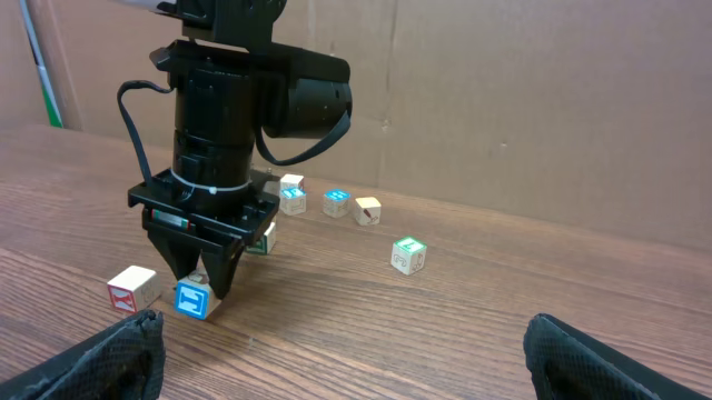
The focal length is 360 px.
- Euclidean distance to the wooden cube near (337, 198) from fingertips: 0.441 meters
- depth of the small cube near (135, 288): 0.331 meters
- sideways offset of the small cube near (135, 288) from fingertips: 0.202 meters left
